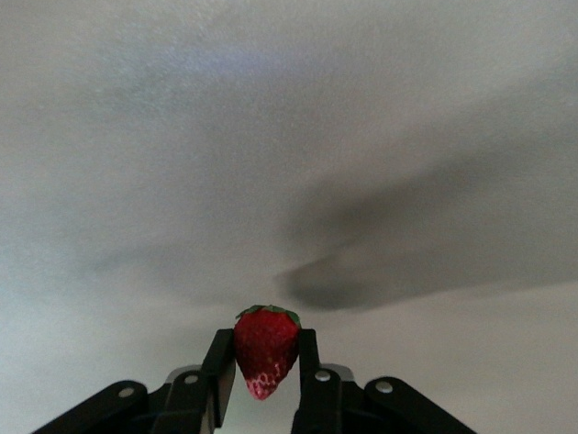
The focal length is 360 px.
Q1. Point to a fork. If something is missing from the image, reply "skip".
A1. skip

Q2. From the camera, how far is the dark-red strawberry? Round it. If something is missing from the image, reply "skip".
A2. Around 0.14 m.

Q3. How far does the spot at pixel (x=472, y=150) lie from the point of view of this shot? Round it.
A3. Around 0.12 m.

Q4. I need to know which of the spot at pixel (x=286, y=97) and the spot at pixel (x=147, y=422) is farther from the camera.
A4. The spot at pixel (x=286, y=97).

